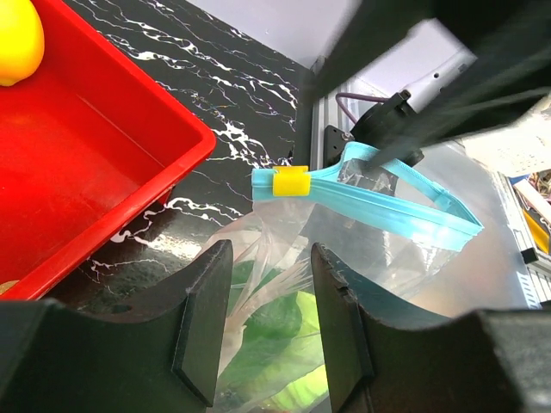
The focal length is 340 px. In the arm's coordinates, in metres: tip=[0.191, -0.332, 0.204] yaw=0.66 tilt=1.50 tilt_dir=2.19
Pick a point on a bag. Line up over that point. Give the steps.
Bag: at (278, 227)
Spot straight below the gripper: (261, 262)
Error right in the picture ≈ -0.001 m
Error up in the picture ≈ 0.011 m
Picture right, in the arm's axes = (cos(yaw), sin(yaw)) = (cos(0.66), sin(0.66)) = (0.790, 0.613)
Picture up, in the arm's axes = (-sin(yaw), cos(yaw)) = (-0.613, 0.790)
Move = error right × picture right + error up × picture up = -0.001 × (0.790, 0.613) + 0.011 × (-0.613, 0.790) = (-0.008, 0.008) m
Target = tip + move = (0.191, -0.332) + (-0.008, 0.008) = (0.183, -0.324) m
Distance to move = √((-0.008)² + 0.008²) = 0.011 m
Lined up already (within 0.02 m)? 0.011 < 0.02, so yes
